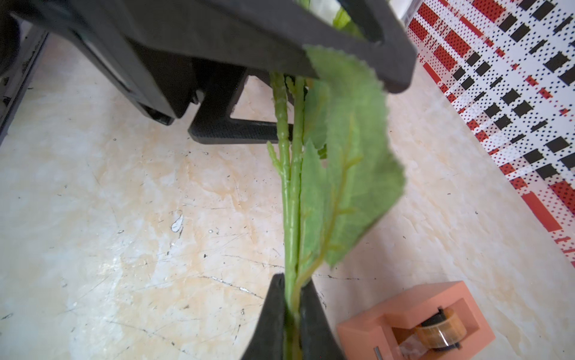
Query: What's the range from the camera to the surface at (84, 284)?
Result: Approximately 16.7 centimetres
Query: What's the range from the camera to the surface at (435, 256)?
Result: Approximately 26.4 centimetres
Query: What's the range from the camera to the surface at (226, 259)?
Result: Approximately 20.1 centimetres
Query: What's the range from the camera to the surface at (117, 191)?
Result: Approximately 20.6 centimetres
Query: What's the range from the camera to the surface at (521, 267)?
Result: Approximately 29.1 centimetres
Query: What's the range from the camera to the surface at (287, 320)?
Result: Approximately 7.4 centimetres
